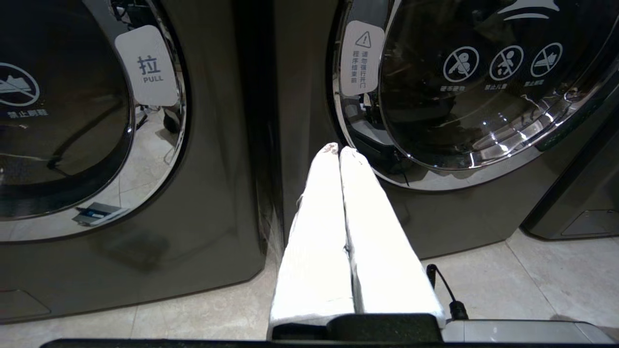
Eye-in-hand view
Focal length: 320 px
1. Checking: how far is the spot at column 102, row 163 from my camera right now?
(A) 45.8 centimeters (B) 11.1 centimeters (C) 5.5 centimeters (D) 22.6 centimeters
(A)
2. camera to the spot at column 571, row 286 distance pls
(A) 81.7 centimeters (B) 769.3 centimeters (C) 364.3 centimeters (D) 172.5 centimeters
(A)
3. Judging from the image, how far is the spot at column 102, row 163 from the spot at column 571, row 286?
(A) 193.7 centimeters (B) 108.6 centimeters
(B)
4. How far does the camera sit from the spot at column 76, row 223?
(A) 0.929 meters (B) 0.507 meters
(B)
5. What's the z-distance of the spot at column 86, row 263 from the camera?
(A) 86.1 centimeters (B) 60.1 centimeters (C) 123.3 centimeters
(B)
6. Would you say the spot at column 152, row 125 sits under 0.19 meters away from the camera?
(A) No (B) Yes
(A)
